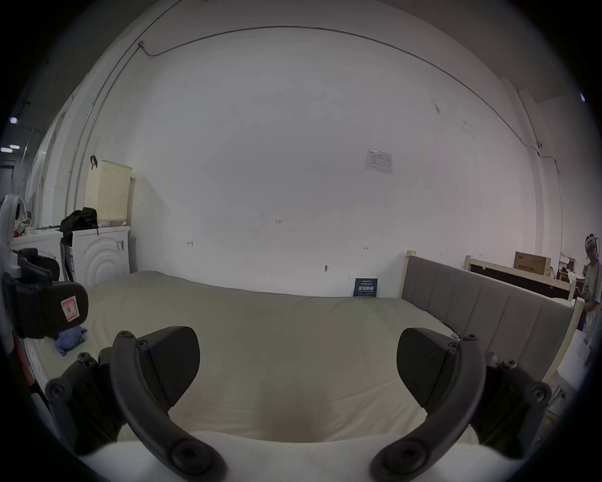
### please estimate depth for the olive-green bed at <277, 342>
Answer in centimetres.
59.5 centimetres

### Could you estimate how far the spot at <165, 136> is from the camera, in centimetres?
102.5 centimetres

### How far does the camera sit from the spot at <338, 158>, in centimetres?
111.5 centimetres

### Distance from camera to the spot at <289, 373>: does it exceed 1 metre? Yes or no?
no

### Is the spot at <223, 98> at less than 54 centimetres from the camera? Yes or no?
no

